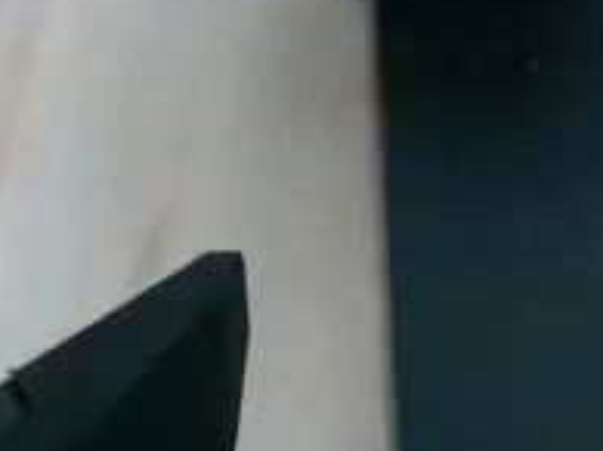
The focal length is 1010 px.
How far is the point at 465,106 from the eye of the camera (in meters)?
0.206

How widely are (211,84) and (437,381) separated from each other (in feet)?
0.294

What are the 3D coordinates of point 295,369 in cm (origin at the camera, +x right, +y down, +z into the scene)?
(0.0, 2.8, 20.2)

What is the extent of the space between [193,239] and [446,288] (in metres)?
0.058

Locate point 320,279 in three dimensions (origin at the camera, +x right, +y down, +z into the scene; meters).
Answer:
(0.005, 0.011, 0.208)

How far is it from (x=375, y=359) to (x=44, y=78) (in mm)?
109

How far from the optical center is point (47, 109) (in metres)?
0.244

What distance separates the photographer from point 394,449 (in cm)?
18.6

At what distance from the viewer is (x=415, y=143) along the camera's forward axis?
0.206m

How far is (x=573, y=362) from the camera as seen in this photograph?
0.591ft

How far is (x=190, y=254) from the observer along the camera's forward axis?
21.8 centimetres

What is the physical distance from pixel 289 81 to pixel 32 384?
15.8 centimetres

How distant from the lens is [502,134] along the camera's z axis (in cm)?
20.1

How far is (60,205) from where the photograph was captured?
0.232 meters

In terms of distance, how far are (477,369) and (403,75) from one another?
65mm

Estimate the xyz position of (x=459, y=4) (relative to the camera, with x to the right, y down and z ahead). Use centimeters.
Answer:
(3.5, -4.8, 21.5)

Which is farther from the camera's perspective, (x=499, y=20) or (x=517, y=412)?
(x=499, y=20)

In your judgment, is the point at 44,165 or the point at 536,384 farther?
the point at 44,165

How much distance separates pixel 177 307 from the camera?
0.302 ft

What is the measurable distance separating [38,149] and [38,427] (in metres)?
0.176
